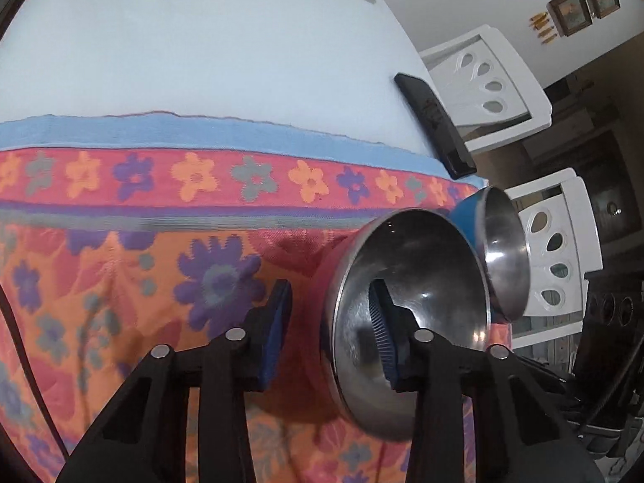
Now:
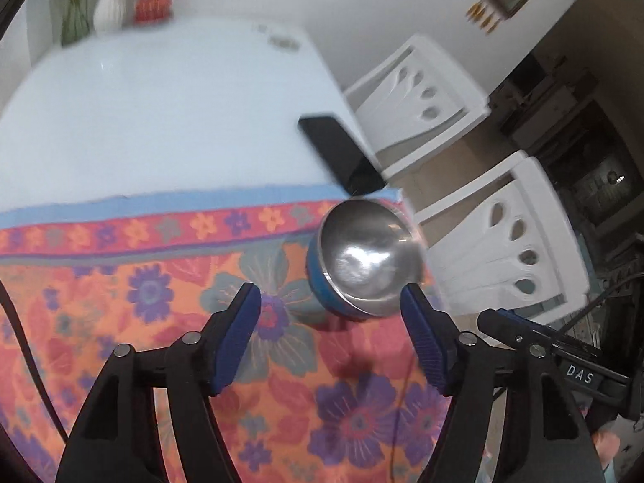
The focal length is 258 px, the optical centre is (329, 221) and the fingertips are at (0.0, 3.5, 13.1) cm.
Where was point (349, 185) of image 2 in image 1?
[448, 163]
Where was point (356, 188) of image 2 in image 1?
[455, 168]
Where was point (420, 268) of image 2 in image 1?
[529, 271]
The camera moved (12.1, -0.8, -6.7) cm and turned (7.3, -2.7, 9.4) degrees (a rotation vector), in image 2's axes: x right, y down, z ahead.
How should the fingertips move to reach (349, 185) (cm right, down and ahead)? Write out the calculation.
Match in image 1: (448, 163)
Lens distortion: too large to triangulate
Estimated depth ~ 34.6 cm
Right of the camera = (x - centre x) * depth / focal length = (349 - 329) * 34.6 / 258 = 2.7 cm
Down from the camera = (y - centre y) * depth / focal length = (185 - 221) * 34.6 / 258 = -4.8 cm
Offset = (right, down, depth) - fingertips = (2.7, -4.8, 34.6) - (0.0, 3.5, 13.1) = (2.7, -8.3, 21.5) cm
Between the fingers? no
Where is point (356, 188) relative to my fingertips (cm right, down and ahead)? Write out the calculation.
Match in image 1: (455, 168)
Lens distortion: too large to triangulate
Estimated depth ~ 34.9 cm
Right of the camera = (x - centre x) * depth / focal length = (356 - 329) * 34.9 / 258 = 3.7 cm
Down from the camera = (y - centre y) * depth / focal length = (188 - 221) * 34.9 / 258 = -4.5 cm
Offset = (right, down, depth) - fingertips = (3.7, -4.5, 34.9) - (0.0, 3.5, 13.1) = (3.7, -8.0, 21.8) cm
Between the fingers? no
